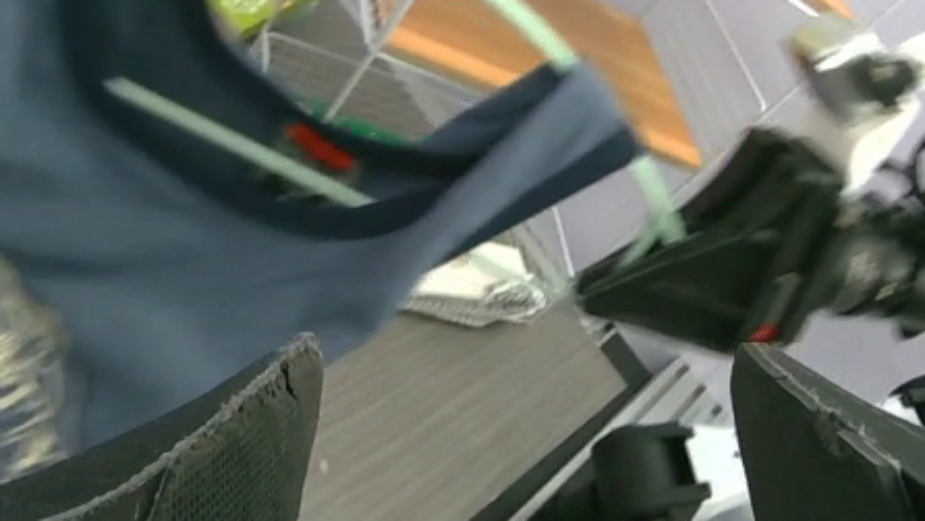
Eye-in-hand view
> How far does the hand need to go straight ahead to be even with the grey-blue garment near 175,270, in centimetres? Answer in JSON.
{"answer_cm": 14.1}
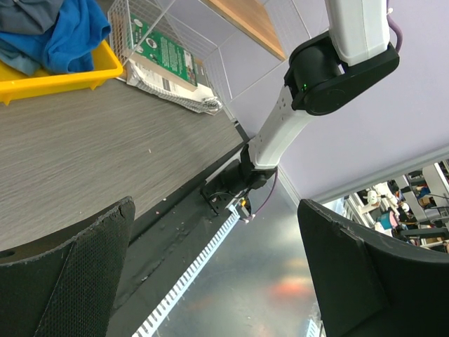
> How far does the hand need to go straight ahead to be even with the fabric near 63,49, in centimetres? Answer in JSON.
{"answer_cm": 34.2}
